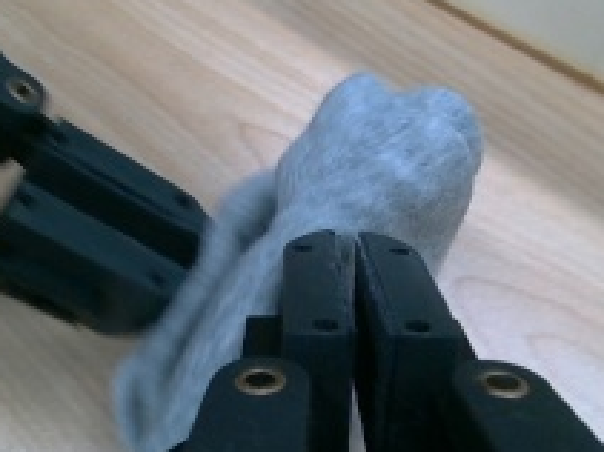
> Between the spot at pixel (118, 307) and the spot at pixel (247, 110), what's the distance?
1: 5.9 inches
2: 16.9 inches
3: 3.5 inches
4: 10.0 inches
3
> If you measured from the camera, how much farther would the spot at pixel (247, 110) be than the spot at pixel (302, 344)?
1: 2.2 inches
2: 4.5 inches
2
> Which is closest to the camera between the spot at pixel (90, 236) and the spot at pixel (304, 84)?
1: the spot at pixel (304, 84)
2: the spot at pixel (90, 236)
2
> Let me know the depth of the spot at pixel (118, 307).
1: 8.0 inches
2: 4.5 inches
2
